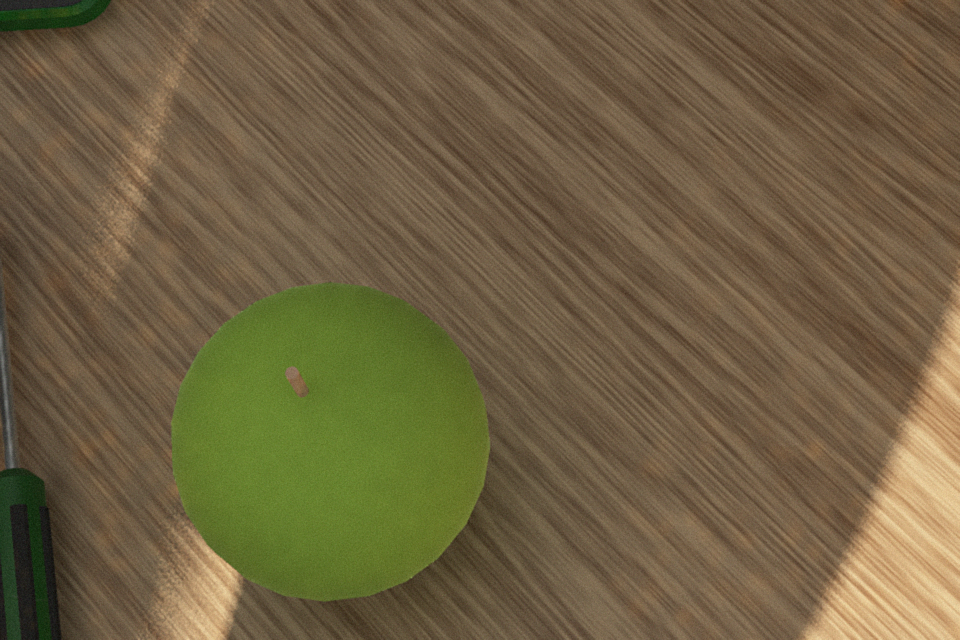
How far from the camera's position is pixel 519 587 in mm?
366

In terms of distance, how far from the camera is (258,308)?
1.118 ft

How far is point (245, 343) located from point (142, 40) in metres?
0.131

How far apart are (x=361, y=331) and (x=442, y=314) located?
2.53 inches

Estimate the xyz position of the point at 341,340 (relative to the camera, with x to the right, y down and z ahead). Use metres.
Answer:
(-0.027, 0.004, 0.328)

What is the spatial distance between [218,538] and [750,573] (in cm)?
11.5

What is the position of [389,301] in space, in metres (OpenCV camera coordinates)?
(-0.018, -0.004, 0.342)

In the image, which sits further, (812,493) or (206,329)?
(206,329)

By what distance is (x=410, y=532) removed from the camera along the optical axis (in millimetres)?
328

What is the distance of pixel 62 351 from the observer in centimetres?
39.9

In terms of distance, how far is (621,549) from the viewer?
36.7 cm

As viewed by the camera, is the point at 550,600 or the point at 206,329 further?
the point at 206,329

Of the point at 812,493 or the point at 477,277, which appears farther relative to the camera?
the point at 477,277

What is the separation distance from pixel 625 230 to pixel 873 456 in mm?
78

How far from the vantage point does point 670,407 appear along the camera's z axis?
0.379 metres

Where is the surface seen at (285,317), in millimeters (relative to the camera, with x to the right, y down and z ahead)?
(-39, -1, 334)

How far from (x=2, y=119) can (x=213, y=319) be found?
0.269 ft

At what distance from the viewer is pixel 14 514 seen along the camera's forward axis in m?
0.369

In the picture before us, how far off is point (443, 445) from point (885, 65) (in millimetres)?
157

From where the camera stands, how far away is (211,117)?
42.0 cm

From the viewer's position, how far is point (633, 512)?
0.370m
